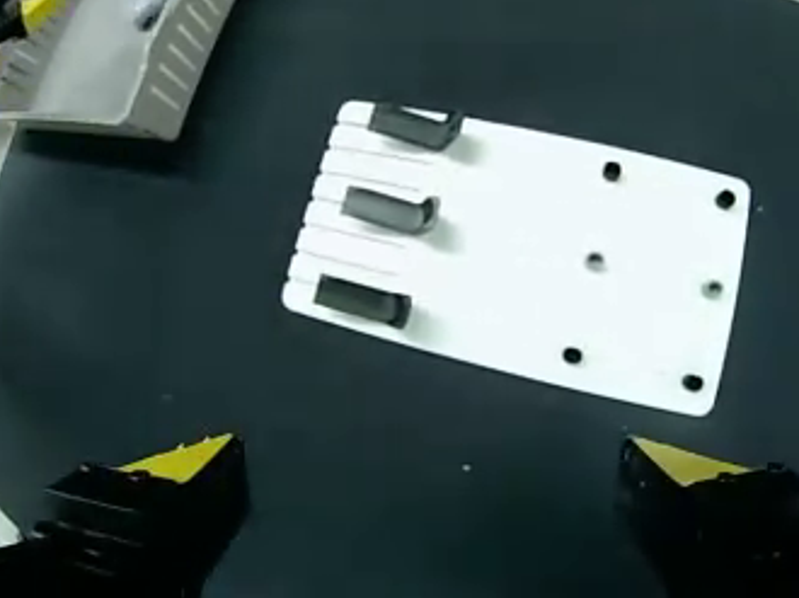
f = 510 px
The width across the board works out to 16 cm.
